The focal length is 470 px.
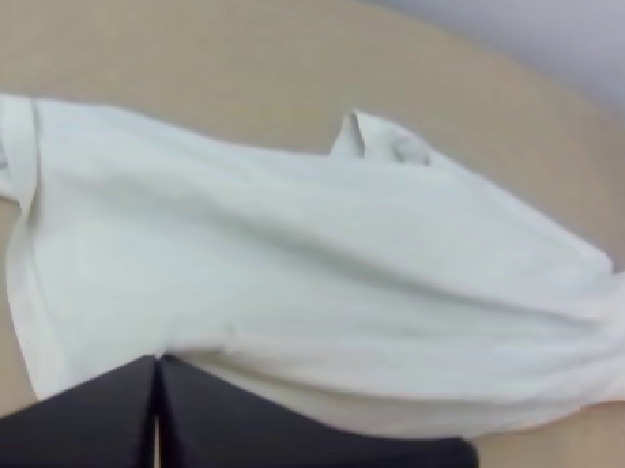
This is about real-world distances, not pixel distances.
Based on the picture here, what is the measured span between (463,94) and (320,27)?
0.16 m

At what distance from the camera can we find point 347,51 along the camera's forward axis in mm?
412

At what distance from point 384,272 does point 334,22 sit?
0.26 m

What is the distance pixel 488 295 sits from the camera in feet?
1.08

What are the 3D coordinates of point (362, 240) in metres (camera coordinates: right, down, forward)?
(0.033, 0.004, 0.307)

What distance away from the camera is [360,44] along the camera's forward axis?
1.400 feet

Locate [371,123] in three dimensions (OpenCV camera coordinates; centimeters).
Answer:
(5.0, -8.6, 36.6)

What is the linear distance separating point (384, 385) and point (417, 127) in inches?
8.71

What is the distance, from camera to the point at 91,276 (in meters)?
0.23

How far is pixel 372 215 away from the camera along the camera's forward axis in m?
0.32

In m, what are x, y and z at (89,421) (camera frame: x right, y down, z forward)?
(-0.029, 0.026, 0.055)

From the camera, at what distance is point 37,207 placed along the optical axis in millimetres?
234

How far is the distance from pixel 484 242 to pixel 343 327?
0.490ft

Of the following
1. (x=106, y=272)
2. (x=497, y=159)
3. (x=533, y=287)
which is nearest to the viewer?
(x=106, y=272)

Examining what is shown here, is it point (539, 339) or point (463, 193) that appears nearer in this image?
point (539, 339)

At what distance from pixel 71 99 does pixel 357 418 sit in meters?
0.27

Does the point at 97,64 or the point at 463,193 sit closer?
the point at 97,64

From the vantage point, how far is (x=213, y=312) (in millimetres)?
245

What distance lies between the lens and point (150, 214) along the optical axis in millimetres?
259

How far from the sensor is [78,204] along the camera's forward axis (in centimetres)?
24.4

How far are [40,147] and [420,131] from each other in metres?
0.30

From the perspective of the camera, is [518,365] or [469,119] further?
[469,119]

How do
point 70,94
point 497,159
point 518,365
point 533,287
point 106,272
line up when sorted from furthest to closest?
point 497,159 → point 533,287 → point 518,365 → point 70,94 → point 106,272
